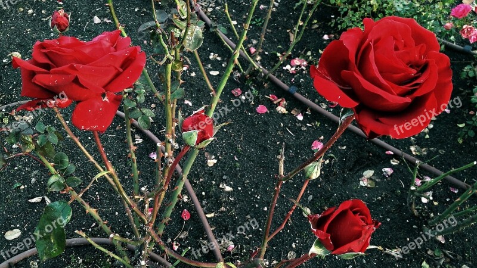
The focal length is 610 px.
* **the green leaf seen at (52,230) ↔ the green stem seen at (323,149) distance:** 0.273 metres.
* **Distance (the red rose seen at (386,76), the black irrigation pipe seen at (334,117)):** 0.645 metres.
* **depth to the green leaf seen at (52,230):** 0.583 metres.
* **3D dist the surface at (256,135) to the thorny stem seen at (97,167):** 0.470 metres.
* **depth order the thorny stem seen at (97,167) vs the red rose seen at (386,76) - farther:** The thorny stem.
